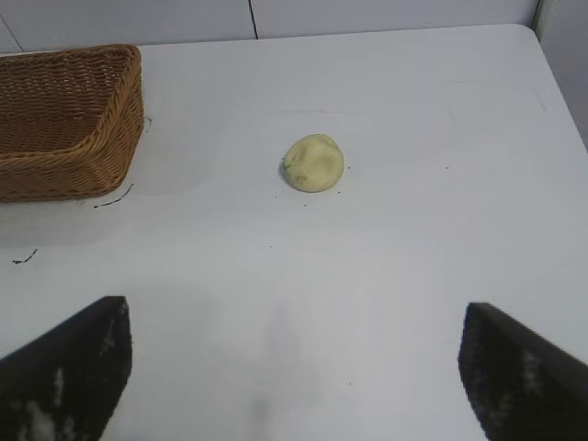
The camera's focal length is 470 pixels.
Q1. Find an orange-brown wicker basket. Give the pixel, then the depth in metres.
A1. (55, 165), 0.45 m

